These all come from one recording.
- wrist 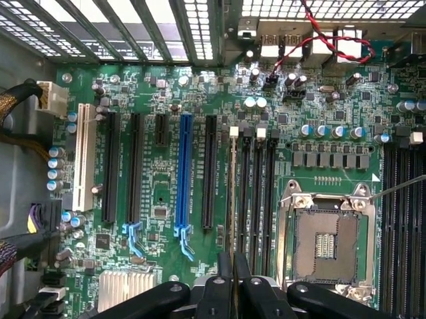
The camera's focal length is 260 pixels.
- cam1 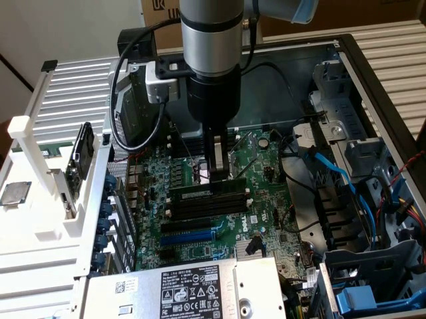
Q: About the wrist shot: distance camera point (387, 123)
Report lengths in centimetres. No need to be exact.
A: 21 cm
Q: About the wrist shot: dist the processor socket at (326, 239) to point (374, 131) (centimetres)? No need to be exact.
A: 10 cm
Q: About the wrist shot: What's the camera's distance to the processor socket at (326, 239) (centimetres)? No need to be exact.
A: 21 cm
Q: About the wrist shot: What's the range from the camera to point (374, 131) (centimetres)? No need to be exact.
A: 21 cm
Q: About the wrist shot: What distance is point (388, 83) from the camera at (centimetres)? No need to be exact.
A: 21 cm
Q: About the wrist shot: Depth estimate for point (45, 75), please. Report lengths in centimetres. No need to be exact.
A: 22 cm
